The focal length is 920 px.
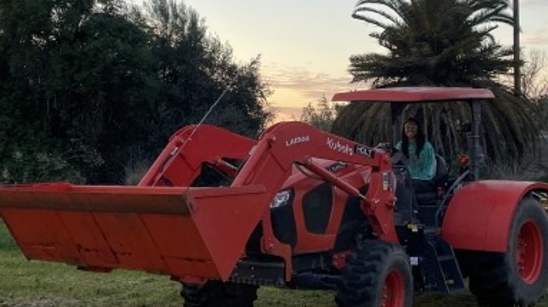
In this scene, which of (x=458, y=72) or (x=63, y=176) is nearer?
(x=458, y=72)

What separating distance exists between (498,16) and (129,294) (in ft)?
44.7

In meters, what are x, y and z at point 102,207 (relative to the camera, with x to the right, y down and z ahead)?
(-1.16, 0.37, 6.33)

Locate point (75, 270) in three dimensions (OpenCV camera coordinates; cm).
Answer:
(-250, 148, 1179)

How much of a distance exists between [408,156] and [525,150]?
12.4 m

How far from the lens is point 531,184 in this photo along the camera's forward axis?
28.9 feet

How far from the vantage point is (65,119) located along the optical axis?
90.3 ft

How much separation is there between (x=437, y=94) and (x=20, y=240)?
12.4 ft

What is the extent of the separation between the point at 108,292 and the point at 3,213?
3.44 m

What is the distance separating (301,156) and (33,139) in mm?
20967

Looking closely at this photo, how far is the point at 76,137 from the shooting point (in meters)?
27.2

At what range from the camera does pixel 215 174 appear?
32.3ft

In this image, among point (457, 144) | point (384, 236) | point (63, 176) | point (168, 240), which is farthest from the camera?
point (63, 176)

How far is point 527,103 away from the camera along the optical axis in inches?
808

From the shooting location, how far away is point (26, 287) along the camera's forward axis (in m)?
10.6

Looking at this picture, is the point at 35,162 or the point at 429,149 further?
the point at 35,162

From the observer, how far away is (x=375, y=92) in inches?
314

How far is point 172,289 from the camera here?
10.2 metres

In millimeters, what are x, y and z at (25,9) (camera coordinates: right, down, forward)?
(-7320, -4267, 27405)

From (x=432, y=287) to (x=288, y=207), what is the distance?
1772 millimetres

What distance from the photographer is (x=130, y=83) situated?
27.4 m

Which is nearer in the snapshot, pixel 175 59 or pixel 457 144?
pixel 457 144

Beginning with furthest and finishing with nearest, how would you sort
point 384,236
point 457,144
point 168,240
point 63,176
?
point 63,176
point 457,144
point 384,236
point 168,240
